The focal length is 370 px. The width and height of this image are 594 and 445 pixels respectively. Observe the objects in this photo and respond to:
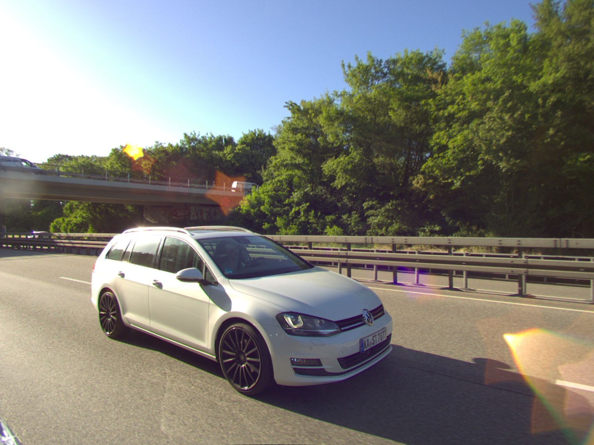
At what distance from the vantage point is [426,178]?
1009 inches

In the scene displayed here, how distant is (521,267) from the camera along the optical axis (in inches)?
303

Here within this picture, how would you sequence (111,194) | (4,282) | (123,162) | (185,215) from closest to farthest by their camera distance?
(4,282), (111,194), (185,215), (123,162)

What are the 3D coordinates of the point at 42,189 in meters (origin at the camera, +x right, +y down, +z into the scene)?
(-24.04, -3.03, 33.35)

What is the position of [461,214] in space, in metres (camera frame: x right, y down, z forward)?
(13.34, -0.62, 31.14)

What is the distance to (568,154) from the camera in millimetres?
21028

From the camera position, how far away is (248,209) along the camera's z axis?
36800 mm

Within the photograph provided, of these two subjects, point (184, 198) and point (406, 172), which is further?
point (184, 198)

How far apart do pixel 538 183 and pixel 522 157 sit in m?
3.11

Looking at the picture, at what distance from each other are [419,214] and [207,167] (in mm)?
41619

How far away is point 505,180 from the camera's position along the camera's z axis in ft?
75.6

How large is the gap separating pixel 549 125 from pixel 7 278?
25.0 meters

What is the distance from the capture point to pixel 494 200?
23.7 meters

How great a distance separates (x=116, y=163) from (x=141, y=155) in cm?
422

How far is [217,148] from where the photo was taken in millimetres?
68263

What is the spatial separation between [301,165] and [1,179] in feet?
84.7

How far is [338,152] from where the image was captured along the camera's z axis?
32202 millimetres

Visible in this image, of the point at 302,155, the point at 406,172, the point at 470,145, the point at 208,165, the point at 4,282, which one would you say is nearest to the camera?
the point at 4,282

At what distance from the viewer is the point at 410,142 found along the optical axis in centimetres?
2666

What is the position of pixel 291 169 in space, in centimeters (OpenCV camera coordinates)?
(-56, -500, 3563)

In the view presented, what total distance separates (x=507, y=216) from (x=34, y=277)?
956 inches

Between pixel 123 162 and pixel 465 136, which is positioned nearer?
pixel 465 136
